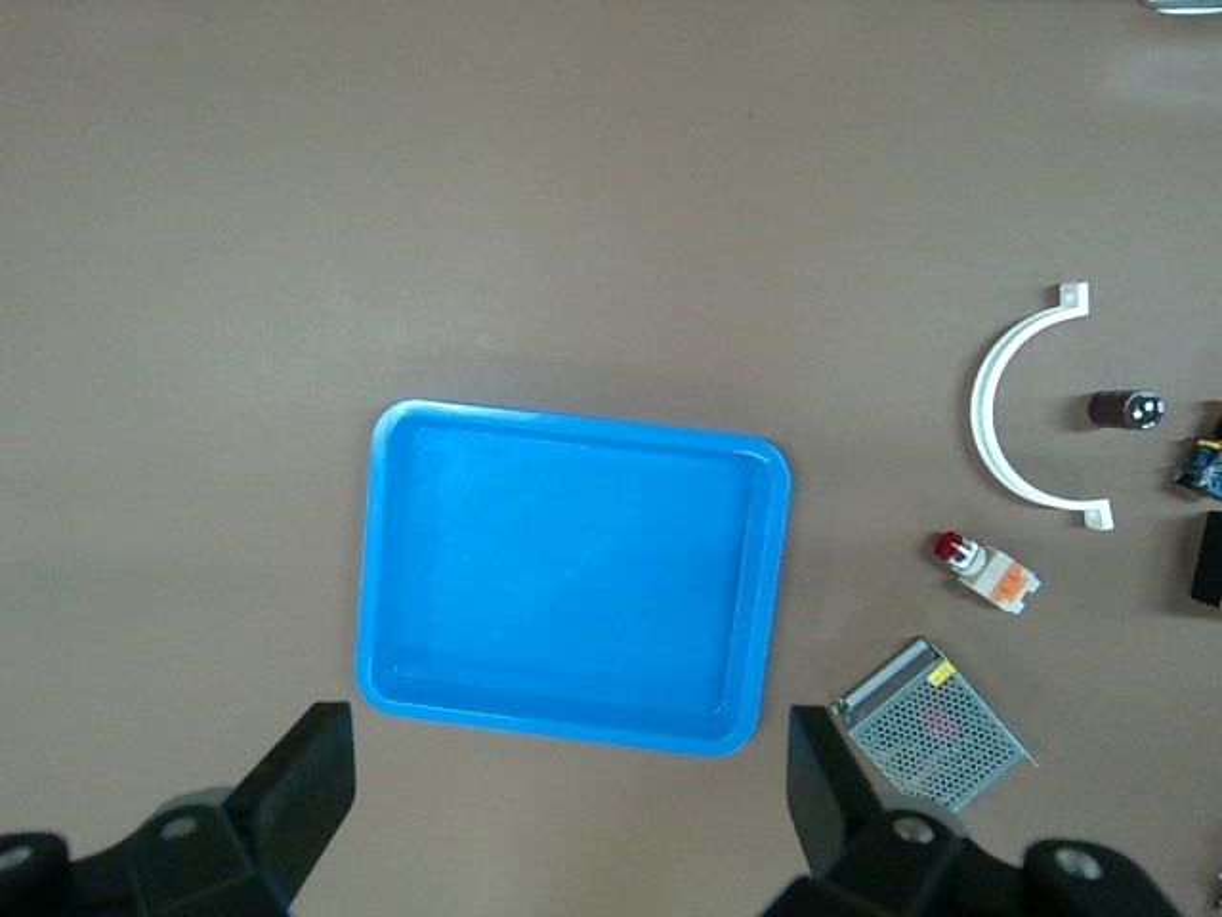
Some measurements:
What's the actual width across the blue tray at [569, 572]? approximately 330 millimeters
Estimate the distance between the camera and the short black cylindrical capacitor at [1114, 409]. approximately 569 millimeters
Find the distance between the blue tray at [569, 572] and the short black cylindrical capacitor at [1114, 409]. approximately 449 millimeters
